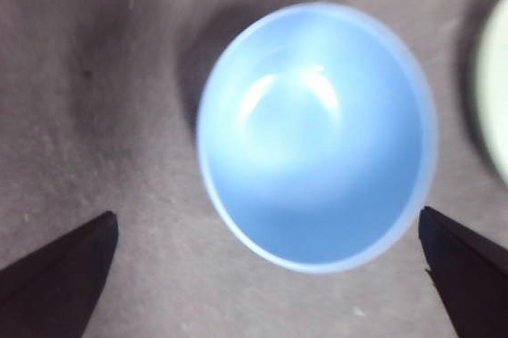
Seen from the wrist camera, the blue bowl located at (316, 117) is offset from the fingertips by 2.8 cm right.
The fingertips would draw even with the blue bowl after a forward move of 14.2 cm.
